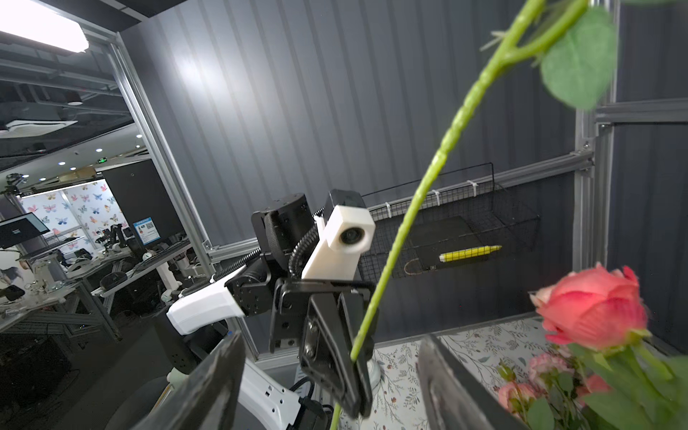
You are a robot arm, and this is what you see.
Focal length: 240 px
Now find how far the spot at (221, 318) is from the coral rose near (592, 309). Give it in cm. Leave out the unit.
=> 42.4
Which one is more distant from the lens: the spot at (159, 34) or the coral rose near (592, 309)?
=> spot at (159, 34)
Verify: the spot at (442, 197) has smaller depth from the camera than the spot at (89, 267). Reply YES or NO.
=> YES
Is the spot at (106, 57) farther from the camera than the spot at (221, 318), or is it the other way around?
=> spot at (106, 57)
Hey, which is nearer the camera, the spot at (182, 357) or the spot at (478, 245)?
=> spot at (182, 357)
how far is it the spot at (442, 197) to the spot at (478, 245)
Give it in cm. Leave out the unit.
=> 14.0
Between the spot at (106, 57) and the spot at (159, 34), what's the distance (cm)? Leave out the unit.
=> 13.4
